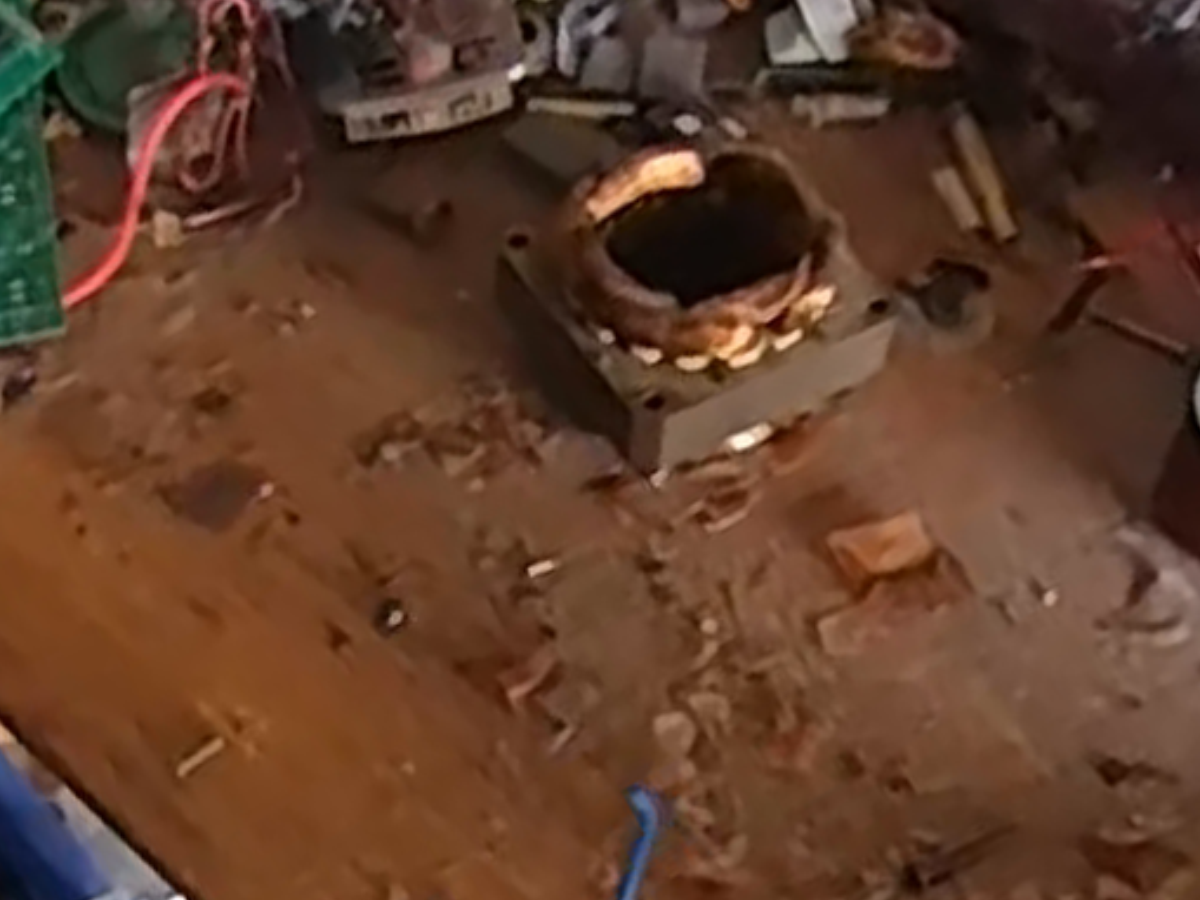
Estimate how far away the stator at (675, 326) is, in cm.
51.1
